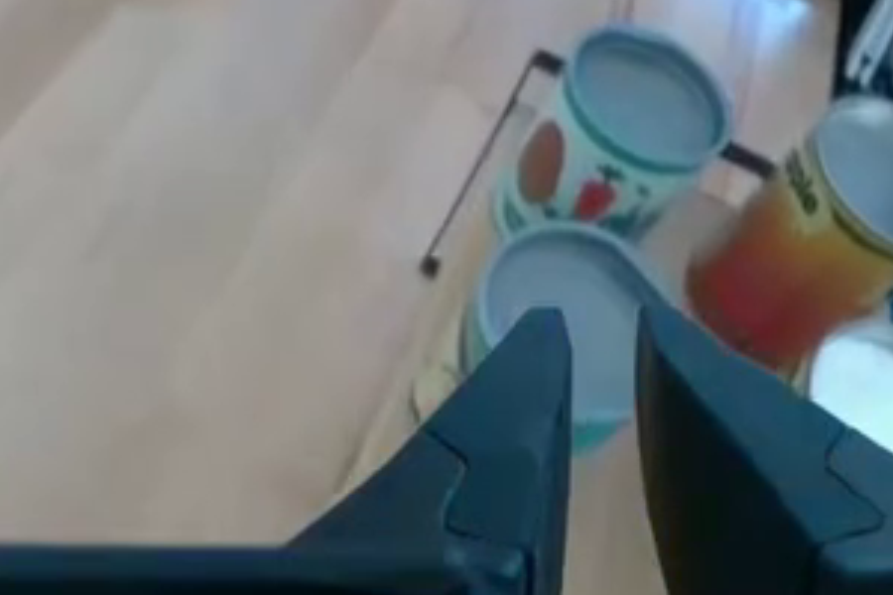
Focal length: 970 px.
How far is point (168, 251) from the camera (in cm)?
50.2
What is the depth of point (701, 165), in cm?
33.5
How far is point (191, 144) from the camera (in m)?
0.543
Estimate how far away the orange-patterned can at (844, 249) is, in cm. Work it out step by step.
Actual span ≈ 5.7 cm
Endpoints: (768, 181), (890, 290)
Span in the image = √((890 - 768)² + (290 - 181)²) = 164 px
Depth = focal length × actual span / span in the image = 970 × 5.7 / 164 = 33.7 cm
